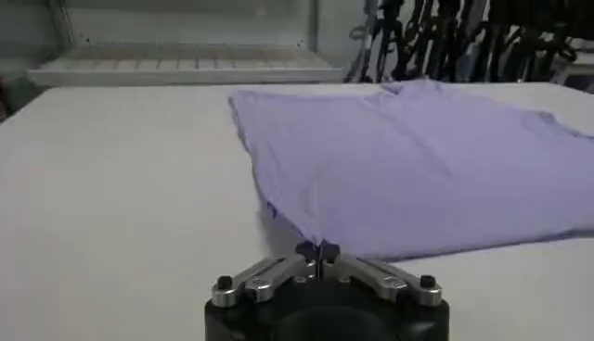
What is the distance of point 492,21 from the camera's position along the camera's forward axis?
1316 mm

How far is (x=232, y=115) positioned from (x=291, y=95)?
0.123 metres

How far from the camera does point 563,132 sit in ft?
1.681

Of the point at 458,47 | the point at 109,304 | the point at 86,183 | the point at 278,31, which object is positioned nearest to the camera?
the point at 109,304

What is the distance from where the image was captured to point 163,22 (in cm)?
113.4

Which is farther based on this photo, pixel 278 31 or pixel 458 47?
pixel 458 47

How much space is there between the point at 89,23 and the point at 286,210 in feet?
3.965

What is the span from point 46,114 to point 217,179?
1.003 ft

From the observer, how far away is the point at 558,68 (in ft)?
4.482

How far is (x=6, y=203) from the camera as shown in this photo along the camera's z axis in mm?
268

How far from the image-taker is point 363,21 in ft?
4.254

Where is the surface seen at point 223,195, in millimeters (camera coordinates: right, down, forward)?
(-73, 20, 301)

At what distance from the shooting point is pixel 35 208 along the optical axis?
26.6cm

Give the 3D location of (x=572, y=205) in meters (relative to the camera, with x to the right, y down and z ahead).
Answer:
(0.294, 0.033, 0.326)

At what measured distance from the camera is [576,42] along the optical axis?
159.7cm

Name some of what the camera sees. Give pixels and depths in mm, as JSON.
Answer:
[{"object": "T-shirt", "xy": [418, 166], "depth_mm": 374}, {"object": "worktop", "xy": [121, 186], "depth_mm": 301}]

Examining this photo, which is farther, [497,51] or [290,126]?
[497,51]

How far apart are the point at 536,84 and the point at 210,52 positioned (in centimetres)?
102.1
